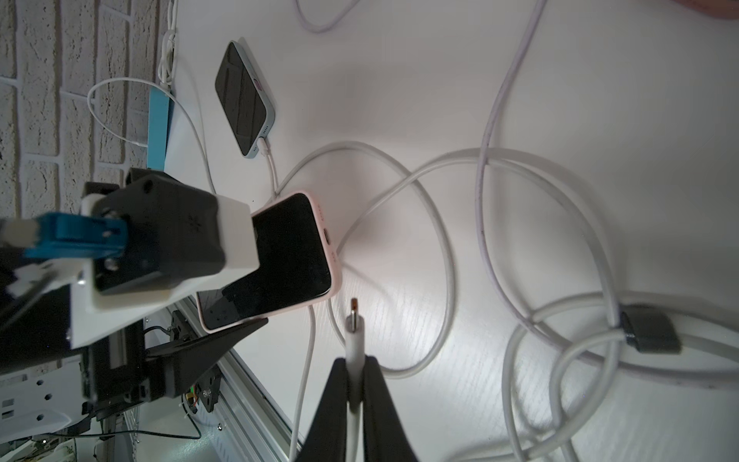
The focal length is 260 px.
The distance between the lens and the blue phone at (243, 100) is 14 in.
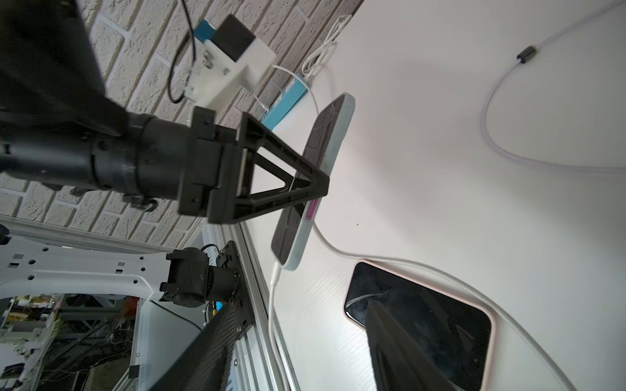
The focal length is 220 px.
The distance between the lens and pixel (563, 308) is 7 in.
